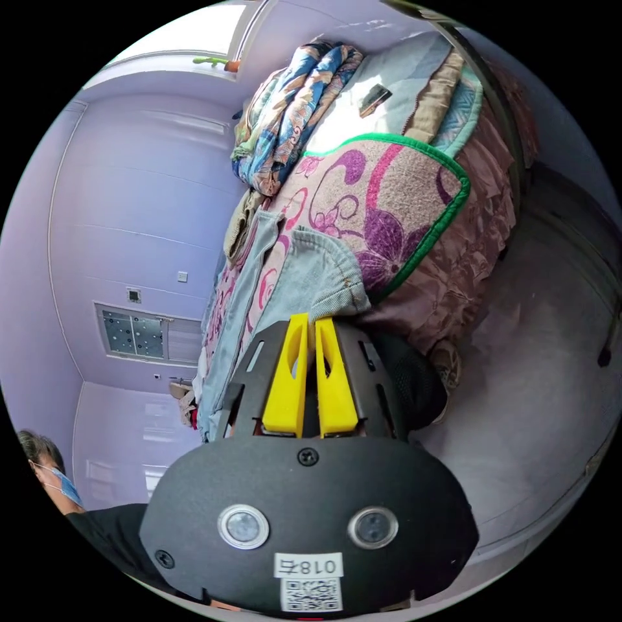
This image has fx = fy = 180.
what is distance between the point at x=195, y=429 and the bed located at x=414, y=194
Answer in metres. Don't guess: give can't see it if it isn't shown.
3.6 metres.
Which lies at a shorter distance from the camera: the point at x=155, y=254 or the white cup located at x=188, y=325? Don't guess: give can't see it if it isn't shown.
can't see it
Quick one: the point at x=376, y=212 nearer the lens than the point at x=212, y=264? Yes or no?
Yes.
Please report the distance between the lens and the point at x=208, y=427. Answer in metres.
0.7 metres.
